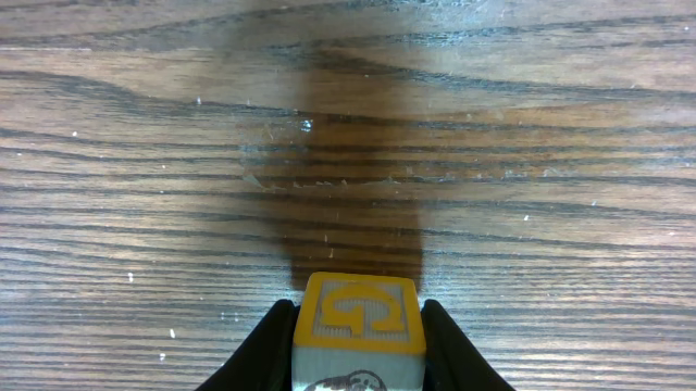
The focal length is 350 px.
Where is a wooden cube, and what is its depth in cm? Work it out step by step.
Pixel: (359, 341)
Edges: (295, 331), (422, 331)
Size in the image = 422 - 295 = 127 px
Real size ≈ 2.9 cm
Depth = focal length · real size / size in the image = 350 · 2.9 / 127 = 8.0 cm
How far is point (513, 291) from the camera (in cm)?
10.4
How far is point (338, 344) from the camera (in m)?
0.08
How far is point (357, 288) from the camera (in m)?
0.09
